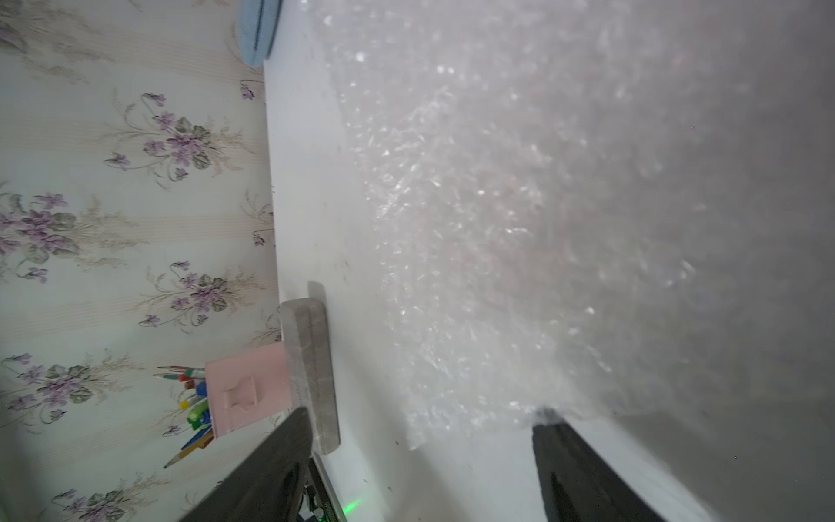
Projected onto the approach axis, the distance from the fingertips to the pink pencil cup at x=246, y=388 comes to 192 millimeters.
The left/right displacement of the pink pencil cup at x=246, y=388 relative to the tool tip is 214 millimeters to the left.
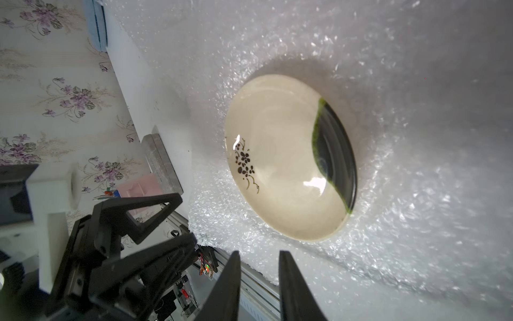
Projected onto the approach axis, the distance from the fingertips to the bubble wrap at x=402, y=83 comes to 51 millimeters.
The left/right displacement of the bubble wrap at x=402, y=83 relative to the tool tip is 84 millimeters to the right.
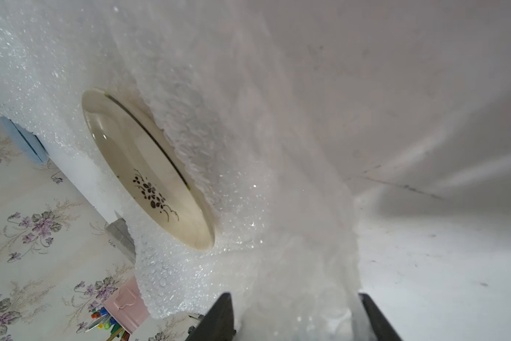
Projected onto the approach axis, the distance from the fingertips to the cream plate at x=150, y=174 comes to 147 millimeters.
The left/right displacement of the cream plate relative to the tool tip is 137 millimeters to the left.
